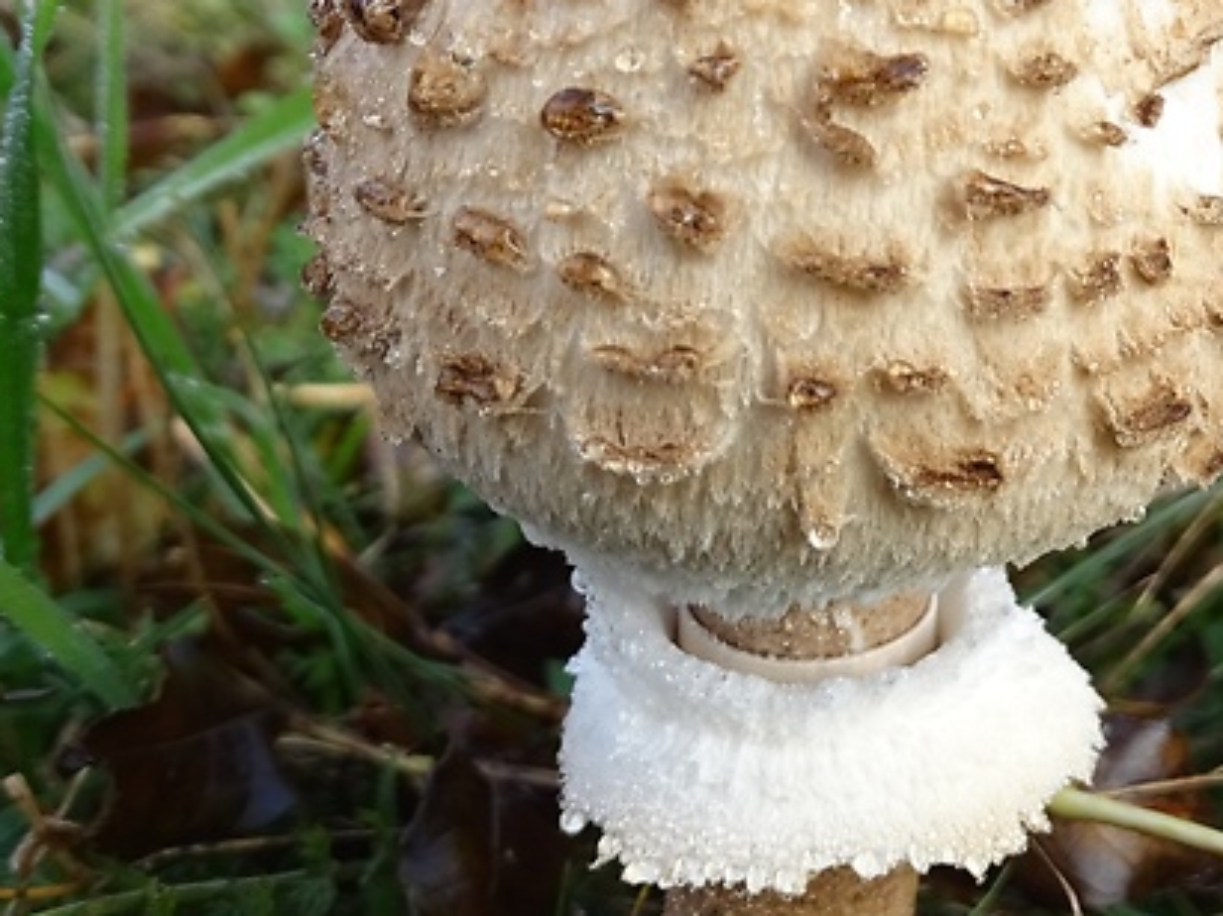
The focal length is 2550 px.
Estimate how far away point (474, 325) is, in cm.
14.9
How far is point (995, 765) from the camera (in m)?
0.174
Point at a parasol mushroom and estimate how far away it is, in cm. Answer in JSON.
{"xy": [801, 301], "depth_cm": 14.5}
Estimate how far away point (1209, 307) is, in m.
0.155
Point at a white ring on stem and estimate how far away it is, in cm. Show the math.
Pixel: (816, 744)
Endpoints: (560, 756), (1096, 733)
Apparent size = √((1096 - 560)² + (756 - 733)²) = 536 px
Actual size ≈ 3.6 cm
Depth = focal length · actual size / apparent size = 2550 · 3.6 / 536 = 17.1 cm
